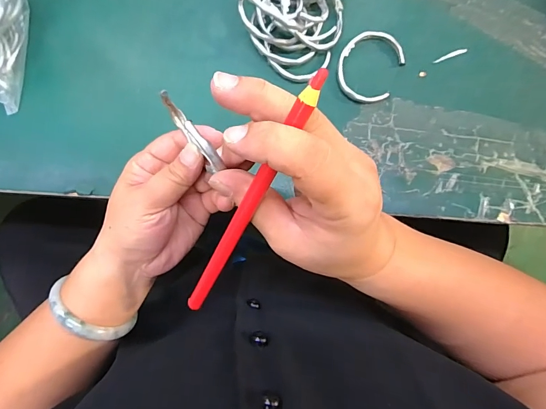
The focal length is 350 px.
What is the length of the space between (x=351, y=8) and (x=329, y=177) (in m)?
0.260

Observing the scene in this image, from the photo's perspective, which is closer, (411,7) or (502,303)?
(502,303)

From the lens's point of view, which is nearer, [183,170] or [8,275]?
[183,170]

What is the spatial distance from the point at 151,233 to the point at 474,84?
0.307 metres

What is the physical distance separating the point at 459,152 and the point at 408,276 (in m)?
0.152

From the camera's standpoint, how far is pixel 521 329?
25.8 centimetres

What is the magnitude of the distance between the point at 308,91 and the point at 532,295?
8.89 inches

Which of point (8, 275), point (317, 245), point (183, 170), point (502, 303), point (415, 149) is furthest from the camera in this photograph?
point (8, 275)

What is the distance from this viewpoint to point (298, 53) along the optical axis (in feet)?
1.087

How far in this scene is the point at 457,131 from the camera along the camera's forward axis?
32.9 centimetres

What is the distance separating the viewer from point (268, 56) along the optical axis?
323mm

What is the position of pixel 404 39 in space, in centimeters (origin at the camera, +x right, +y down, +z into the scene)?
(11.8, -15.2, 33.4)

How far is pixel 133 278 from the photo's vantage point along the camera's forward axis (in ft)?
0.813

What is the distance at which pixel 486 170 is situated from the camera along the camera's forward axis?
32.6cm

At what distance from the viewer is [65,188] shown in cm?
30.9

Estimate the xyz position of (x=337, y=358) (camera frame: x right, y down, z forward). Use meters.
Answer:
(0.036, 0.091, 0.217)

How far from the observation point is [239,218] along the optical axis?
7.31 inches

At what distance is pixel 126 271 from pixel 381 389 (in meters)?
0.175

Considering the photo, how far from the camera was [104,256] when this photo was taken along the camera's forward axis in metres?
0.235

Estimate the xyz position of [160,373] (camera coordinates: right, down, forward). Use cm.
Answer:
(-6.9, 10.2, 20.9)

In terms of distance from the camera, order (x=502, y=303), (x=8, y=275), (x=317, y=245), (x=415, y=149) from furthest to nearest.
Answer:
(x=8, y=275)
(x=415, y=149)
(x=502, y=303)
(x=317, y=245)

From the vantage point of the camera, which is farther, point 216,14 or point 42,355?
point 216,14

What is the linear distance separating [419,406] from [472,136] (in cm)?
23.3
